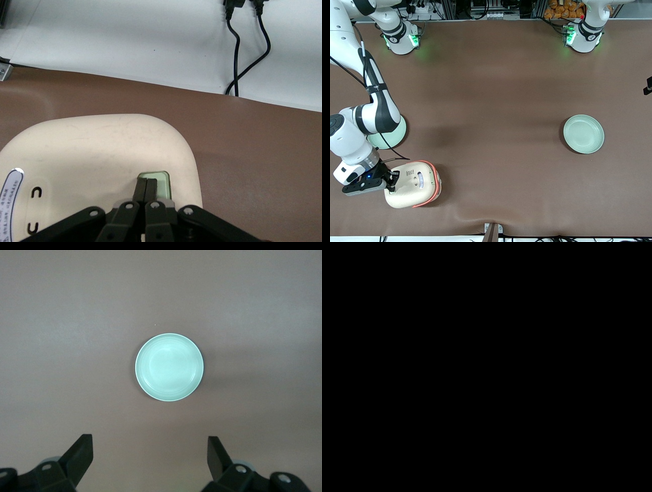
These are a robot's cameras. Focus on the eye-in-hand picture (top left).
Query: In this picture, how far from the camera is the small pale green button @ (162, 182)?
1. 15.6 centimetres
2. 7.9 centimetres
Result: 1. 15.6 centimetres
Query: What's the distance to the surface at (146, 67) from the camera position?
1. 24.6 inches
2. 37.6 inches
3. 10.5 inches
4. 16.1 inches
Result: 4. 16.1 inches
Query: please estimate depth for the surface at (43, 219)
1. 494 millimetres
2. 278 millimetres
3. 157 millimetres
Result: 3. 157 millimetres
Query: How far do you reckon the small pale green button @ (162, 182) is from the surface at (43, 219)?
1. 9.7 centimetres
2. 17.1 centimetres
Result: 1. 9.7 centimetres
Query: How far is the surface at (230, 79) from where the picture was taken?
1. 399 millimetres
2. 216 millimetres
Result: 1. 399 millimetres
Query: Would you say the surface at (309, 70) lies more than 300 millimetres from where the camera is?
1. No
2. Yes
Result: 2. Yes
